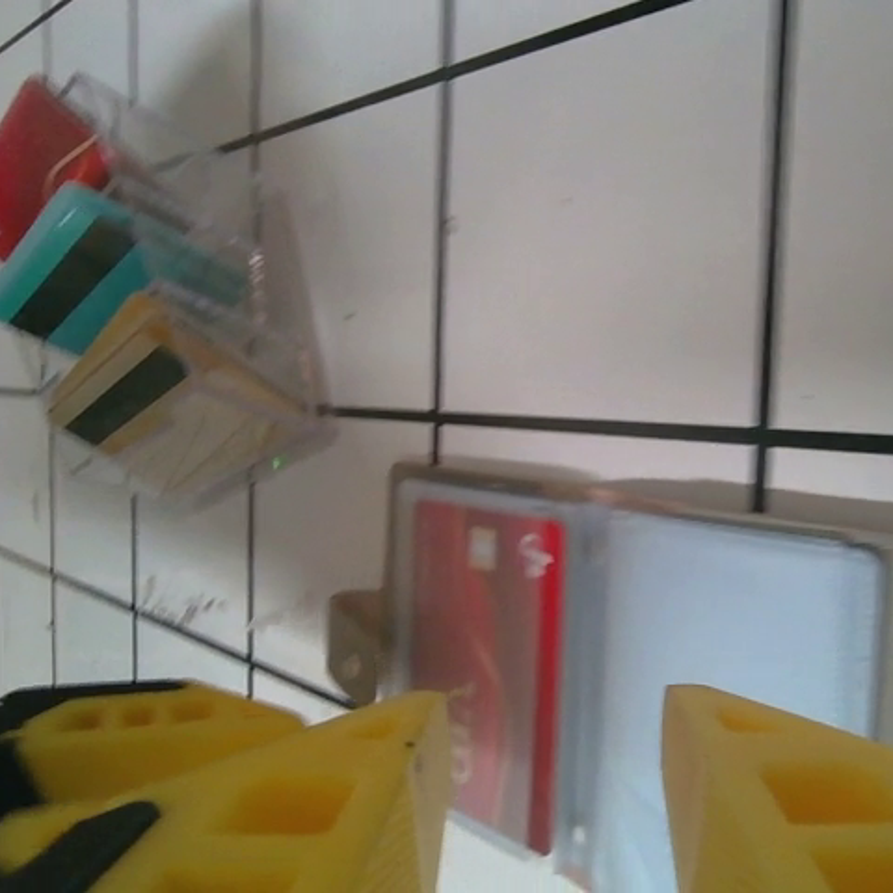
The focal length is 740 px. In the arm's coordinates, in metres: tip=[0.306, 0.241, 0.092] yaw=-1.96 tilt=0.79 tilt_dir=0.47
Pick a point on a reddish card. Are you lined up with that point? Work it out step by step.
Reddish card: at (488, 568)
Going straight down, the gripper lands at: (773, 622)
Gap right in the image ≈ -0.075 m
Gap up in the image ≈ 0.007 m
Image right, in the arm's axes = (cos(yaw), sin(yaw)) = (cos(-1.96), sin(-1.96)) = (-0.379, -0.925)
Image up, in the arm's axes = (-sin(yaw), cos(yaw)) = (0.925, -0.379)
Move = gap right * image right + gap up * image up = -0.075 * (-0.379, -0.925) + 0.007 * (0.925, -0.379) = (0.035, 0.067) m
New position = tip + move = (0.306, 0.241) + (0.035, 0.067) = (0.341, 0.308) m
Length of the move = sqrt(0.035^2 + 0.067^2) = 0.076 m
Lined up (within 0.02 m)? 0.076 >= 0.02, so no
